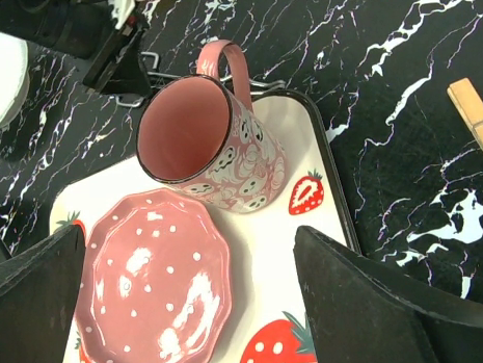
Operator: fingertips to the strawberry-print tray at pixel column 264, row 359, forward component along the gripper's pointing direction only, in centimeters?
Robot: 2.4
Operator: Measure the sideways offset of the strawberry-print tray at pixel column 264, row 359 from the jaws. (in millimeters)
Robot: right 62
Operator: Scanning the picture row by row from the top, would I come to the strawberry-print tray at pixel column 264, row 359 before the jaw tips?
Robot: no
